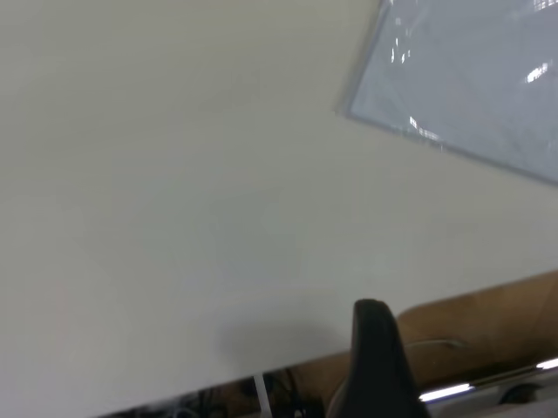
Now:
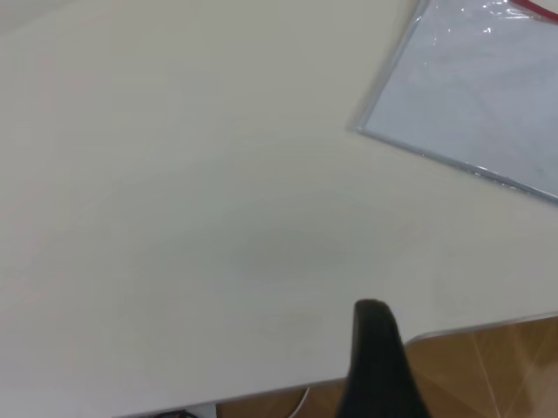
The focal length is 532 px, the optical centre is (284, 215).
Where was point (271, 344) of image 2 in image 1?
[281, 332]
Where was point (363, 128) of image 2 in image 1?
[347, 111]
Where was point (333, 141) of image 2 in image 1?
[320, 129]
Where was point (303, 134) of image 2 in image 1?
[291, 123]
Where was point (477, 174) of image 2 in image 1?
[457, 153]
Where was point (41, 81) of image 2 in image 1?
[19, 84]
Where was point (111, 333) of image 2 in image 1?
[140, 334]
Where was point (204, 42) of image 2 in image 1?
[178, 24]
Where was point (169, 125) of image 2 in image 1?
[158, 124]
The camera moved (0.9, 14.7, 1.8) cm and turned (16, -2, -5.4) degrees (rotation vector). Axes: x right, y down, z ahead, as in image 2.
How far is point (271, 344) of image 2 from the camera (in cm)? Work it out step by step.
Same point in image 1: (281, 332)
Lens distortion: small
Without the rotation = (281, 332) rotated by (-16, 2, 5.4) degrees = (281, 502)
Parallax in y = 502 - 344 = 158 px
Pixels from centre = 502 - 215 = 287 px
Depth = (focal length * move down - pixels from centre * move ahead) / parallax = (532 * 14.7 - 287 * 1.8) / 158 = (7820.4 - 516.6) / 158 = 7303.8 / 158 = 46.2 cm
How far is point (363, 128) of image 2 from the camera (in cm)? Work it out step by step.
Same point in image 1: (347, 111)
Lens distortion: small
Without the rotation = (347, 111) rotated by (-16, 2, 5.4) degrees = (367, 268)
Parallax in y = 268 - 128 = 140 px
Pixels from centre = 268 - 215 = 53 px
Depth = (focal length * move down - pixels from centre * move ahead) / parallax = (532 * 14.7 - 53 * 1.8) / 140 = (7820.4 - 95.4) / 140 = 7725 / 140 = 55.2 cm
